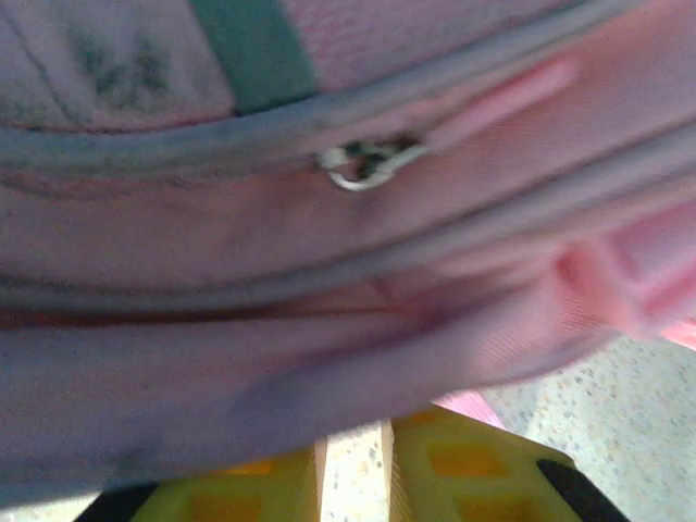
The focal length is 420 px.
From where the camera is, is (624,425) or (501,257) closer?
(501,257)

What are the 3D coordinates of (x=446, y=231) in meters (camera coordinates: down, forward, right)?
(-0.005, 0.070, 0.016)

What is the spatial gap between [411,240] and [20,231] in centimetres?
6.0

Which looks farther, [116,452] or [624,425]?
[624,425]

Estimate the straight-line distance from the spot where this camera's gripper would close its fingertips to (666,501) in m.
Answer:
0.279

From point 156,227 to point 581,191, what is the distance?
6.9cm

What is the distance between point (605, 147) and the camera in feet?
0.223

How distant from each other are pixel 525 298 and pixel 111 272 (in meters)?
0.071

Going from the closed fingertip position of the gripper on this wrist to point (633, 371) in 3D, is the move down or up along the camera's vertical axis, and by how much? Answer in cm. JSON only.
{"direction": "down", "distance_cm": 2.8}

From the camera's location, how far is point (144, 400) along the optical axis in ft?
0.205

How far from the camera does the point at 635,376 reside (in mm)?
236

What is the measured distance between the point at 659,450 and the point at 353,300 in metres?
0.278

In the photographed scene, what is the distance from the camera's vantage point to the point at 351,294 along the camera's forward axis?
74 mm

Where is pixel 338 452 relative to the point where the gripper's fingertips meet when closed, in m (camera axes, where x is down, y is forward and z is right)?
(0.038, 0.066, -0.005)

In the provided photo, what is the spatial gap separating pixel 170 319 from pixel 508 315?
0.059 metres

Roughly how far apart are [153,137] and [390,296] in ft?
0.147

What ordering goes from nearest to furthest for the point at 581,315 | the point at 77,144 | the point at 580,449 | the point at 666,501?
the point at 77,144 → the point at 581,315 → the point at 580,449 → the point at 666,501

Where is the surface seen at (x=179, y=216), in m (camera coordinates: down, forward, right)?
(-0.007, 0.066, -0.026)

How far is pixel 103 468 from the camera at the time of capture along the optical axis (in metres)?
0.059

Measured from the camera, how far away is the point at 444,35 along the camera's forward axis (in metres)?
0.059

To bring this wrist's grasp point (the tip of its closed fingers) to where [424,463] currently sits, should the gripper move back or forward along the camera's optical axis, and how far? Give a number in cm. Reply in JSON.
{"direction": "back", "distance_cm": 2.9}

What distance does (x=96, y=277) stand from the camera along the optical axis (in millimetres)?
66

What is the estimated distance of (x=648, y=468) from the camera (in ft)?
0.814

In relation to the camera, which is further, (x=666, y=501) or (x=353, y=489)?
(x=666, y=501)

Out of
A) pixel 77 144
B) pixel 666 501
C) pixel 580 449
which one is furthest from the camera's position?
pixel 666 501

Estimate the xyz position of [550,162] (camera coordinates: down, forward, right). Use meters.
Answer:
(-0.016, 0.068, 0.033)

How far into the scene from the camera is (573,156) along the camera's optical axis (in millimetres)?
68
